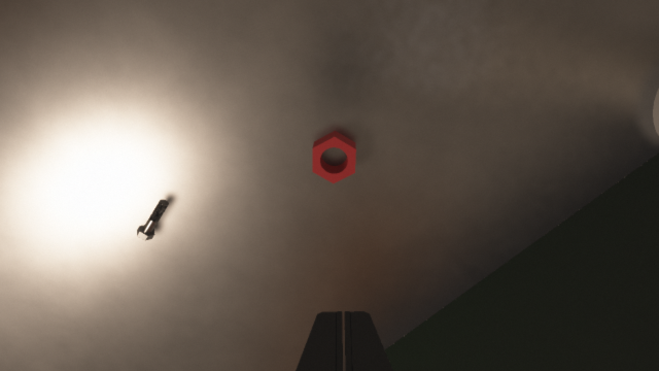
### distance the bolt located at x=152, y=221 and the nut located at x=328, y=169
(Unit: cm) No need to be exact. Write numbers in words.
fifteen centimetres

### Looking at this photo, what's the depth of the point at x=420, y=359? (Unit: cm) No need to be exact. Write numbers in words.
eighty-three centimetres

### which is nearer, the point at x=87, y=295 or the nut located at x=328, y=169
the nut located at x=328, y=169

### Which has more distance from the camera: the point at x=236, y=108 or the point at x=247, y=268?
the point at x=247, y=268

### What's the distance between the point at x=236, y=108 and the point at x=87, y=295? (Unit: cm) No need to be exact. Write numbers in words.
twenty-four centimetres

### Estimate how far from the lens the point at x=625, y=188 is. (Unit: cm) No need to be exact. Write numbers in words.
seventy-three centimetres

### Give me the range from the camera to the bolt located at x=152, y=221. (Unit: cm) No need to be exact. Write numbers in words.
thirty-three centimetres

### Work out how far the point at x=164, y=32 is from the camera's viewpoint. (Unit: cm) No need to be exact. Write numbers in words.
twenty-eight centimetres

